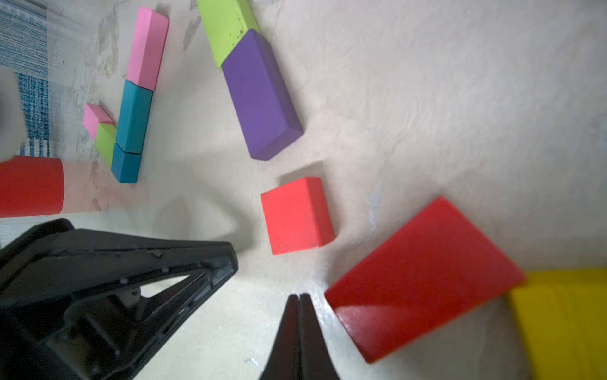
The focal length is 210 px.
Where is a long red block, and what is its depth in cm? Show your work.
Pixel: (424, 279)
Endpoints: (346, 329), (485, 236)
Span in pixels = sqrt((485 - 346)^2 + (329 - 236)^2) = 167 px
Actual span ≈ 6.0 cm
Distance = focal length * actual span / span in pixels = 210 * 6.0 / 167 = 7.5 cm
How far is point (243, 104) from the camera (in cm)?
11.9
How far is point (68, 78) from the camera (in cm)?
38.5
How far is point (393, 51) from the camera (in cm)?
9.1
